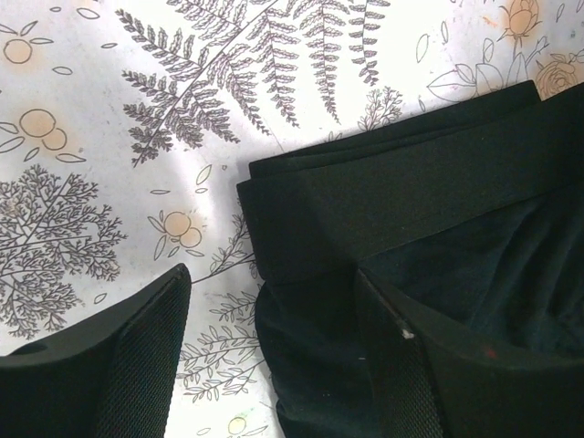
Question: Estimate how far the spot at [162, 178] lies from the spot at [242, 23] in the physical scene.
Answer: 0.067 m.

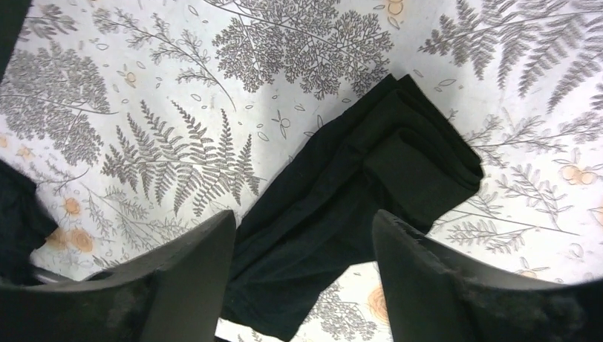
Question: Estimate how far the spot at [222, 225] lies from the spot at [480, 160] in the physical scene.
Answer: 0.164 m.

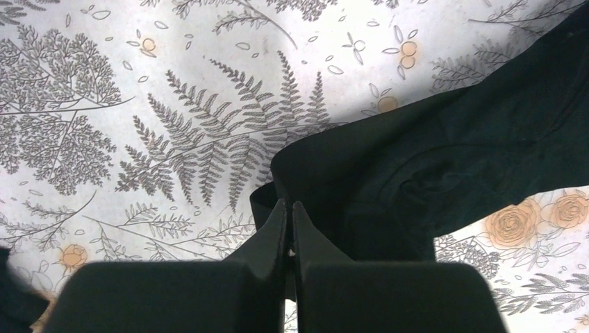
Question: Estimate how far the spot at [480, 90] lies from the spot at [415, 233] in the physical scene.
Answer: 0.094 m.

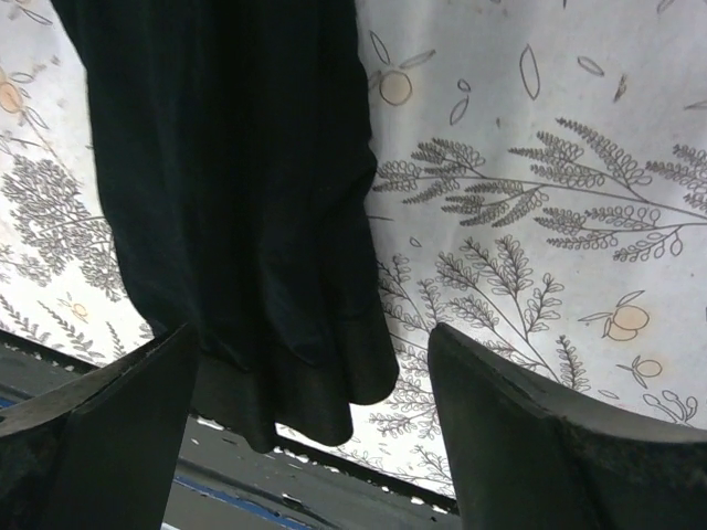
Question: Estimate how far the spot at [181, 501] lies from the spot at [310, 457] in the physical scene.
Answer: 0.116 m.

